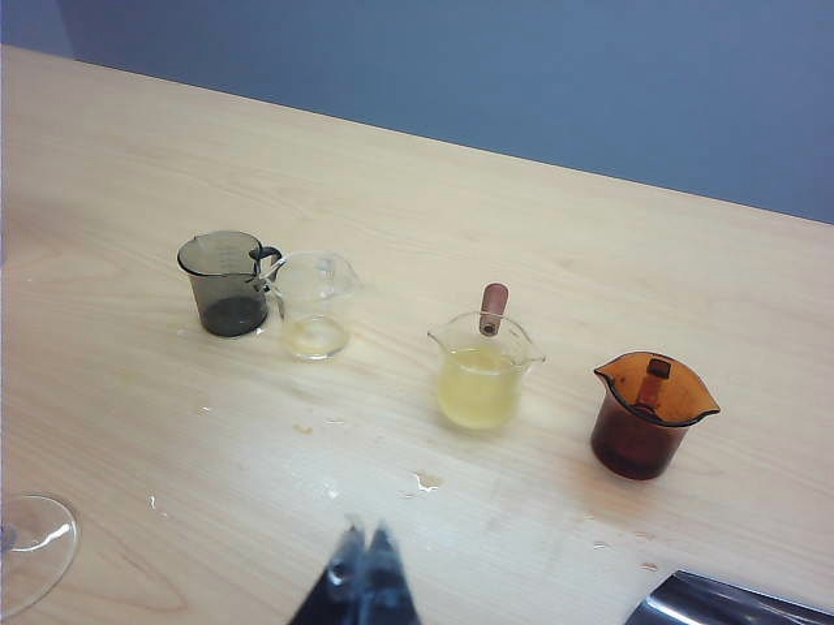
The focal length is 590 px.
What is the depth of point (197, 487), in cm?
35.8
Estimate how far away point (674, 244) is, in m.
0.591
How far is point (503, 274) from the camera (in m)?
0.539
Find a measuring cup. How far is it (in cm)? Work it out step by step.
Pixel: (485, 367)
Edge pixels: (481, 312), (497, 425)
Size in pixels = √((497 − 481)² + (425 − 312)²) = 114 px
Physical size ≈ 8.1 cm
Distance from the camera = focal length × physical size / size in pixels = 590 × 8.1 / 114 = 41.9 cm
